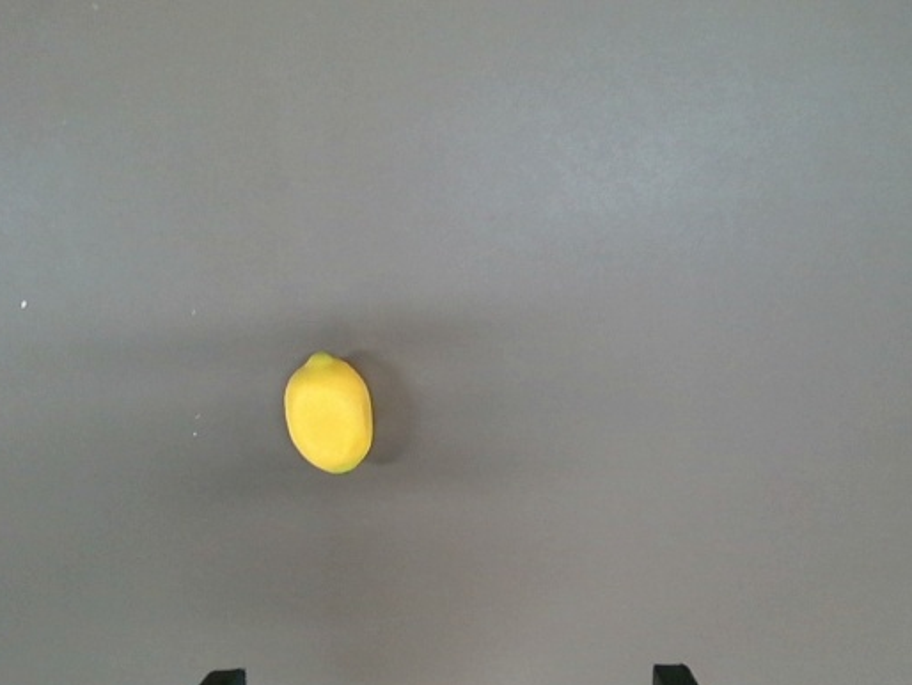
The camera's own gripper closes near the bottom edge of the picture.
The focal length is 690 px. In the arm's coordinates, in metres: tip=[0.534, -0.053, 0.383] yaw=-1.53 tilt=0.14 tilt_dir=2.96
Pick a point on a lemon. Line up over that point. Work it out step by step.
Lemon: at (327, 403)
Going straight down, the gripper lands at: (492, 378)
Offset right in the picture ≈ -0.117 m
Offset up in the picture ≈ -0.008 m
Picture right, in the arm's axes = (cos(yaw), sin(yaw)) = (cos(-1.53), sin(-1.53)) = (0.041, -0.999)
Picture up, in the arm's axes = (-sin(yaw), cos(yaw)) = (0.999, 0.041)
Move = offset right × picture right + offset up × picture up = -0.117 × (0.041, -0.999) + (-0.008) × (0.999, 0.041) = (-0.013, 0.117) m
Target = tip + move = (0.534, -0.053) + (-0.013, 0.117) = (0.521, 0.064) m
Distance to move = √((-0.013)² + 0.117²) = 0.118 m
Already lined up (within 0.02 m)? 0.118 ≥ 0.02, so no
